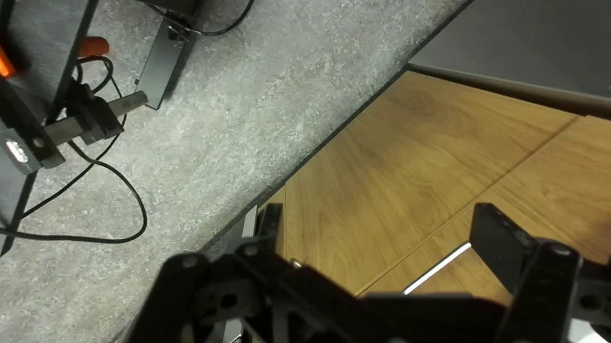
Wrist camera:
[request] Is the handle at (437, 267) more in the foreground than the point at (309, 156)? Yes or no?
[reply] Yes
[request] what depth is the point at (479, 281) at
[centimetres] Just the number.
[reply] 33.6
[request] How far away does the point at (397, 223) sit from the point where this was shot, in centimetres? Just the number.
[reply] 49.0
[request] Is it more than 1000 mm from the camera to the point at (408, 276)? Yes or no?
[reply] No
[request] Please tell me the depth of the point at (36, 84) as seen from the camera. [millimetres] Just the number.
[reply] 265
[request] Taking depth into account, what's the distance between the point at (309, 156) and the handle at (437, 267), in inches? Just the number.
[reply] 29.6
